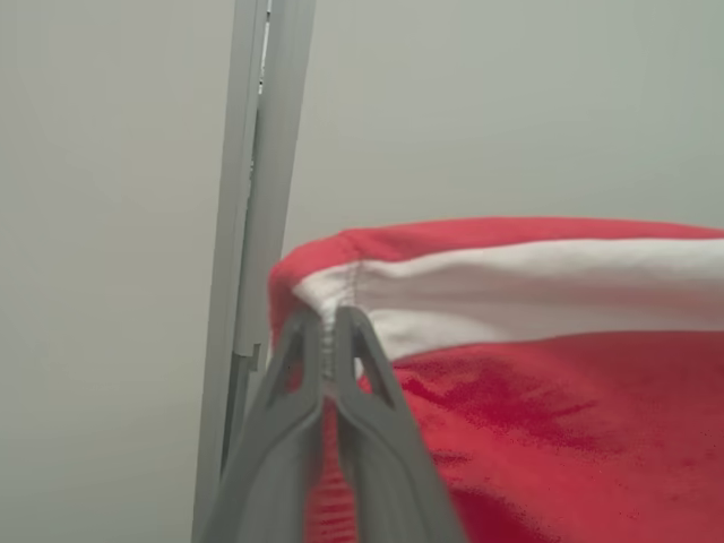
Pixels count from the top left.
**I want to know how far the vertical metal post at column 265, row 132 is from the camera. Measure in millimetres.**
About 513 mm.

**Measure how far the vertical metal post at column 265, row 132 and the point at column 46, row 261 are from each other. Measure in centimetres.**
About 21.8 cm.

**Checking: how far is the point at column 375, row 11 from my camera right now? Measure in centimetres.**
About 51.7 cm.

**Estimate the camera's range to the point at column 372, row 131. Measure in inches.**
About 22.2 in.

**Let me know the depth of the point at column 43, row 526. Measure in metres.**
About 0.504 m.

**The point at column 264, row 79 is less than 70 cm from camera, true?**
Yep.

